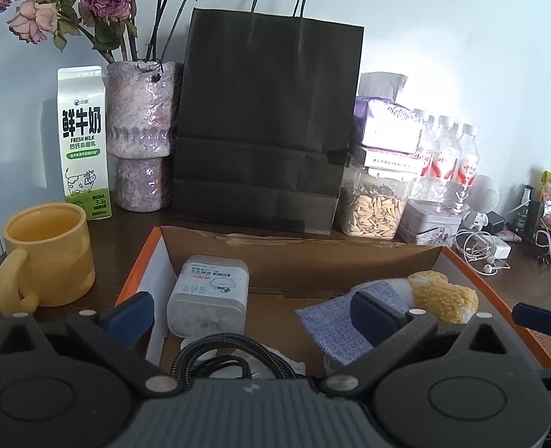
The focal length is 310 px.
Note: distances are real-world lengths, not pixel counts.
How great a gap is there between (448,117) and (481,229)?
279 millimetres

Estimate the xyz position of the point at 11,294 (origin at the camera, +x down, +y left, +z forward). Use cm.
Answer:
(6.1, 21.6, 17.9)

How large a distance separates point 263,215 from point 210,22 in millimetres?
303

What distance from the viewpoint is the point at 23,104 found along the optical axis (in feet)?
1.523

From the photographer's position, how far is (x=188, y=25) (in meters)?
0.425

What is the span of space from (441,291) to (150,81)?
442mm

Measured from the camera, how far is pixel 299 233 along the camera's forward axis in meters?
0.482

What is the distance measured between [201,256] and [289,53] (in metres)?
0.306

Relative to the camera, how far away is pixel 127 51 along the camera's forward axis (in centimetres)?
37.1

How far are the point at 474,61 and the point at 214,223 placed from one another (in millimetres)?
623

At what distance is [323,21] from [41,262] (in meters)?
0.454

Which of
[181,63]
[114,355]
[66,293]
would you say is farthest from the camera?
[181,63]

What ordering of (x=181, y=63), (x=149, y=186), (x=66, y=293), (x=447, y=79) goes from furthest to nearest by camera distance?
(x=447, y=79)
(x=149, y=186)
(x=181, y=63)
(x=66, y=293)

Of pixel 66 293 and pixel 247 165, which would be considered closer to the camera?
pixel 66 293

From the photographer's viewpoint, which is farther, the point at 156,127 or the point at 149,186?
the point at 149,186

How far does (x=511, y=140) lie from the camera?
560mm

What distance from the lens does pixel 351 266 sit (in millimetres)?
326

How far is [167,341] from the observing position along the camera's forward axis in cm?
23.8

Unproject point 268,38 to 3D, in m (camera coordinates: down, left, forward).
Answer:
(-0.265, 0.005, 0.384)

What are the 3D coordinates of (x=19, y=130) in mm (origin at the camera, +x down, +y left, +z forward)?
(-208, 567, 487)

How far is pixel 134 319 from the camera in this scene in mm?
111

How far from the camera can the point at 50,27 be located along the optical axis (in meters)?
0.259

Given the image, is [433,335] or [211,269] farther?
[211,269]
